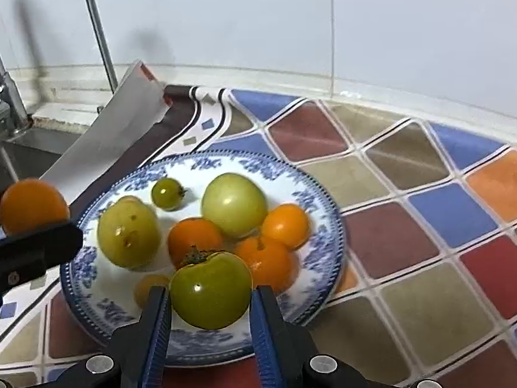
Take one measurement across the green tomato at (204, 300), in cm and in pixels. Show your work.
True span ≈ 2.9 cm
Edges: (189, 325), (233, 254)
Span in pixels = √((233 - 189)² + (325 - 254)²) = 84 px
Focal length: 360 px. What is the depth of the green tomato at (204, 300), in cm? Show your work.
Depth = focal length · true span / span in pixels = 360 · 2.9 / 84 = 12.4 cm
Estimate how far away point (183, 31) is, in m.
0.407
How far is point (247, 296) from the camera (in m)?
0.124
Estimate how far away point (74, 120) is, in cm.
52.1
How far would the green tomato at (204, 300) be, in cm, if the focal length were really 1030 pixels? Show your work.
Depth = focal length · true span / span in pixels = 1030 · 2.9 / 84 = 35.6 cm
